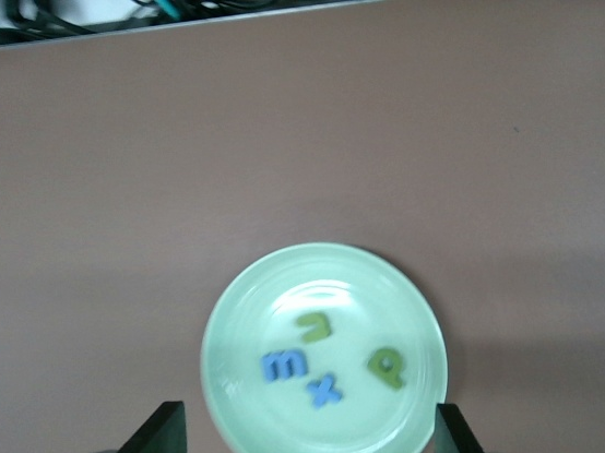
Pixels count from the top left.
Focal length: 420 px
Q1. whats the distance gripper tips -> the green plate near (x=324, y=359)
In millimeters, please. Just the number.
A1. 193

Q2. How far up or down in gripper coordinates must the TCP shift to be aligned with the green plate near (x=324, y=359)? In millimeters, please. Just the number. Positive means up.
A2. -33

